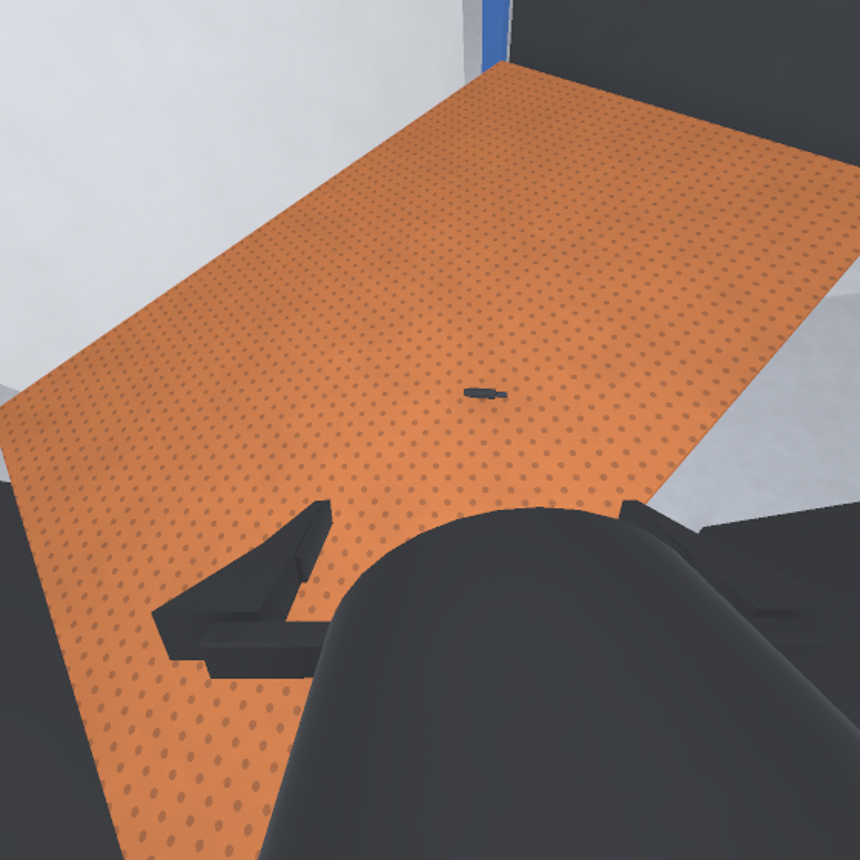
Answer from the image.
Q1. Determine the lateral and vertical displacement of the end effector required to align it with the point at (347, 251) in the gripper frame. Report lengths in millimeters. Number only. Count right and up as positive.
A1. [-117, +139]

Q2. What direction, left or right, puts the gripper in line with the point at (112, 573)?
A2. left

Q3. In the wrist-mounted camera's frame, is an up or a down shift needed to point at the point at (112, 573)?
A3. down

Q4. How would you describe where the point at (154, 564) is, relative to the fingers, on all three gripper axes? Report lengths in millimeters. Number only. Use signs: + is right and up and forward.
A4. [-260, -141, +126]

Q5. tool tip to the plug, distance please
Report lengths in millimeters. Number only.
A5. 190

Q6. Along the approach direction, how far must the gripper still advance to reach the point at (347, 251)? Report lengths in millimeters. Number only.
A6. 361

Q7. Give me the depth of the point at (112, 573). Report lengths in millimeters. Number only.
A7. 289

